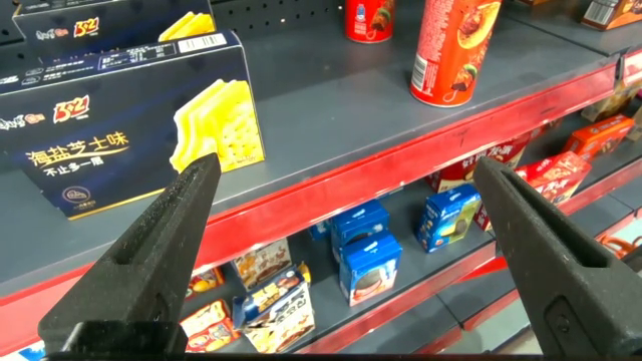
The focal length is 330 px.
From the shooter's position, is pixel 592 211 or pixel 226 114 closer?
pixel 226 114

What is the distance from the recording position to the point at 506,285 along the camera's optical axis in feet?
3.027

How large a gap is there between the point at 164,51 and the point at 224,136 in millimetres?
69

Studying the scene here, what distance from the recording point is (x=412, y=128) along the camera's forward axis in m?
0.315

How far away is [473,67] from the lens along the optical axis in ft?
1.034

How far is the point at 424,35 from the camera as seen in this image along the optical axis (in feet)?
1.024

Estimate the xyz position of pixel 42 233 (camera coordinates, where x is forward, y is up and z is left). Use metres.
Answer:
(0.241, -0.036, 0.204)

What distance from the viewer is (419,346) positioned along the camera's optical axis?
2.668 ft

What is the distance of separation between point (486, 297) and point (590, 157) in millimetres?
448

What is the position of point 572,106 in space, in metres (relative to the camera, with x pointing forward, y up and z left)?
(0.406, 0.097, -0.316)

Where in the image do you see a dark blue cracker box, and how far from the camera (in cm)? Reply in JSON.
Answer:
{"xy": [119, 110], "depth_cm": 20.7}

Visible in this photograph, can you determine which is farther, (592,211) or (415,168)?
(592,211)

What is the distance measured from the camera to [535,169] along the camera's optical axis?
679 millimetres

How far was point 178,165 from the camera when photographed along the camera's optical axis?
0.251 metres

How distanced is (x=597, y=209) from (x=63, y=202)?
1.412 meters

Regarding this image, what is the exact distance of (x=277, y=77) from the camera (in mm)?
389

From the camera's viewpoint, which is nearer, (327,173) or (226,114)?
(226,114)

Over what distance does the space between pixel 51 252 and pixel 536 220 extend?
0.941 ft
